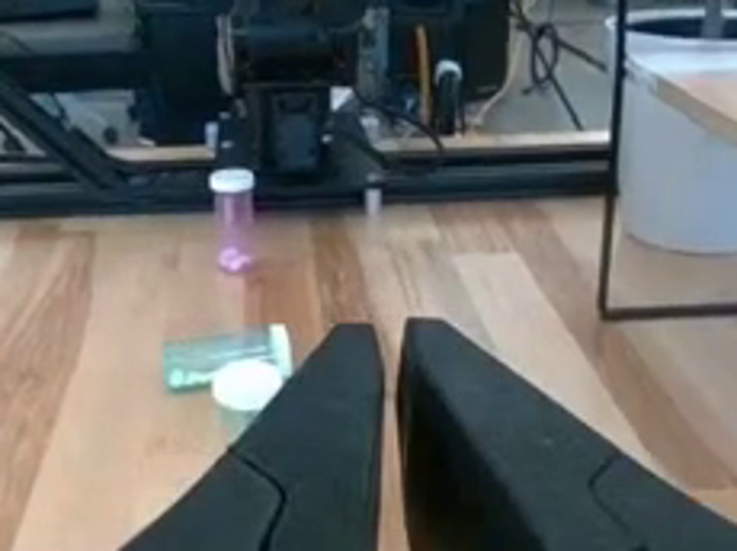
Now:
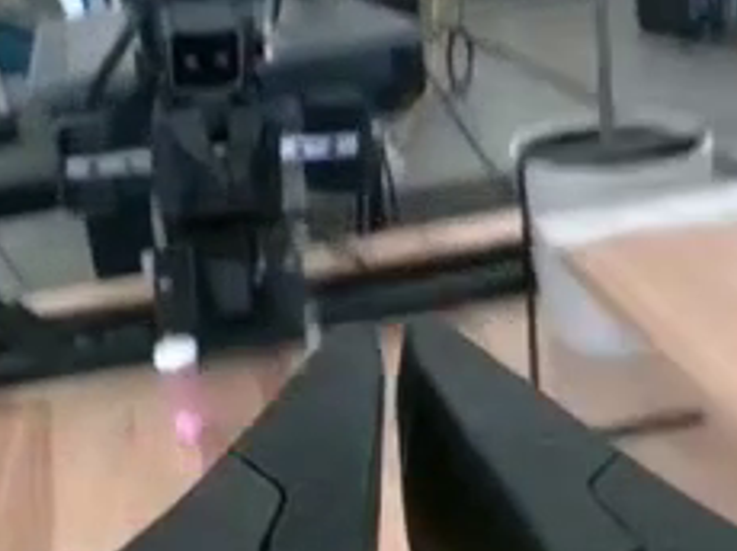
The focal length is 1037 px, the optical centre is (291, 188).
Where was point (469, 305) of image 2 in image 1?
[544, 200]
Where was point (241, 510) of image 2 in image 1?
on the gripper
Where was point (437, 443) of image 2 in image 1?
on the gripper
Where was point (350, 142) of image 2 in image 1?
out of view
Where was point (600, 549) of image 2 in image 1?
on the gripper
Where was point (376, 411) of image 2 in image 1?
on the gripper
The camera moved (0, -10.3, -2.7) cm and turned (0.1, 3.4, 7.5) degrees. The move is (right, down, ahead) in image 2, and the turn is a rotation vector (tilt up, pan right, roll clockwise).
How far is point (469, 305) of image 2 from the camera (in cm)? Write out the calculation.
In image 1: (544, 200)
Lens distortion: small
With the camera's turn undone = (544, 200) rotated by (-0.1, -3.4, -7.5) degrees = (479, 173)
Shift in y = 173 - 305 = -132 px
Pixels from centre = 173 - 188 = -15 px
Depth = (focal length × move down - pixels from centre × move ahead) / shift = (1037 × (-10.3) - (-15) × (-2.7)) / (-132) = (-10681.1 - 40.5) / (-132) = -10721.6 / (-132) = 81.2 cm
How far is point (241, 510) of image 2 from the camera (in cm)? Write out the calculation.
In image 1: it moves with the camera, so can't triangulate
Estimated depth ≈ 6.5 cm
